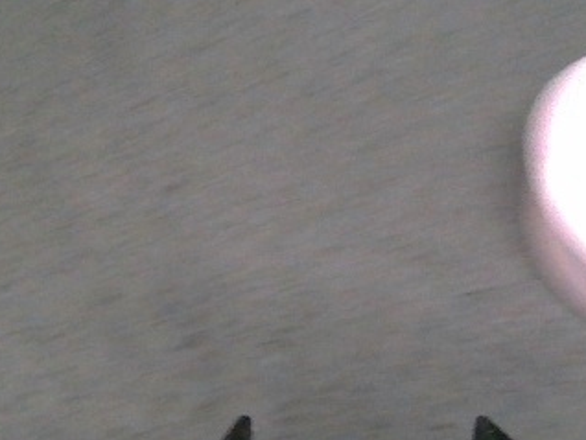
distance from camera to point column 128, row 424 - 253 millimetres
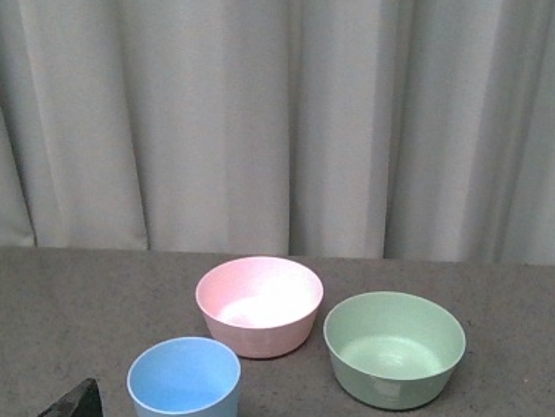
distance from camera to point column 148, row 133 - 671 millimetres
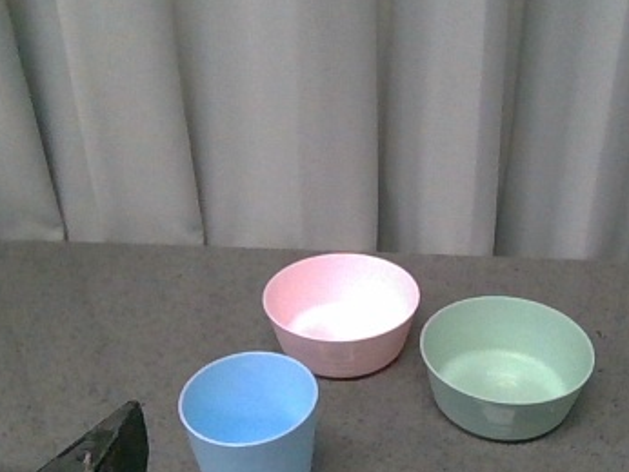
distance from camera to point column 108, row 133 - 673 millimetres
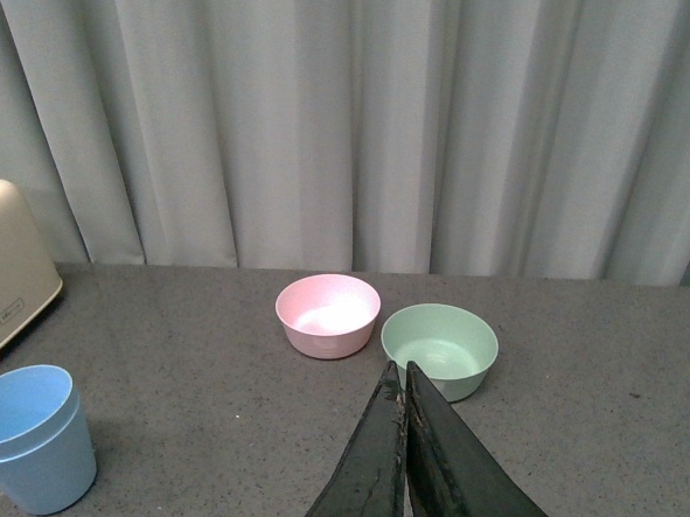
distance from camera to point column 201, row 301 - 623 millimetres
